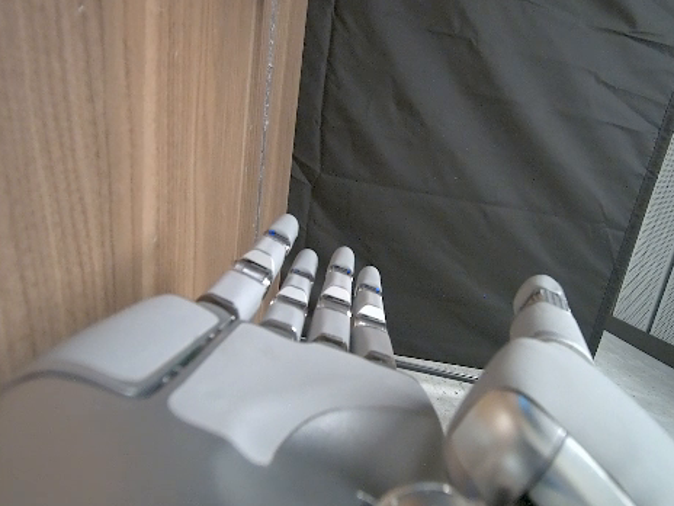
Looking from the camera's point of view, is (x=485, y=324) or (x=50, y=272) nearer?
(x=50, y=272)

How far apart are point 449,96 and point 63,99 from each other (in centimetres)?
67.4

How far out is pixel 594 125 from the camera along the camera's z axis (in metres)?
0.663

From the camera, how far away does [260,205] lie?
0.458 meters

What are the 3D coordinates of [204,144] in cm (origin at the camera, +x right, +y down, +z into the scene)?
(-9.9, -7.5, 25.9)

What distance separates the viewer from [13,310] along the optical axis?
0.402ft

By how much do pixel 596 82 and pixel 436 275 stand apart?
1.661ft

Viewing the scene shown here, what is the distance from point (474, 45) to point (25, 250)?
0.753m

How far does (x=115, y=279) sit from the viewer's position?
175mm

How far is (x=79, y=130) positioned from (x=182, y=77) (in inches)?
3.64

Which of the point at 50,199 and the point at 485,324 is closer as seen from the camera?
the point at 50,199

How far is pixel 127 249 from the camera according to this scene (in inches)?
7.15

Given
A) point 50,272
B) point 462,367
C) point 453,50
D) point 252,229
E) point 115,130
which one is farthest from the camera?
point 462,367

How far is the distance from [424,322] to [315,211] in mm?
354

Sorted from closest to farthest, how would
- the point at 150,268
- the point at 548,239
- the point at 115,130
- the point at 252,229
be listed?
the point at 115,130, the point at 150,268, the point at 252,229, the point at 548,239

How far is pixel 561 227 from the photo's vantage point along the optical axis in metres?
0.708

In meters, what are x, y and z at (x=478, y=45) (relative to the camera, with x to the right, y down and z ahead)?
(0.289, -0.387, 0.641)

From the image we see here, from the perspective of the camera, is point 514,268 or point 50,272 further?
point 514,268

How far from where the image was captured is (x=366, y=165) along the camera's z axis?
0.692 meters

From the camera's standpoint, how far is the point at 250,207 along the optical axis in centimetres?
40.5

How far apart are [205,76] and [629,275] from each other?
1767 millimetres

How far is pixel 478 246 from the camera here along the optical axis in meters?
0.720

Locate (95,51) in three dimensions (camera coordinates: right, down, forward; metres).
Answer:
(-0.097, -0.075, 0.144)
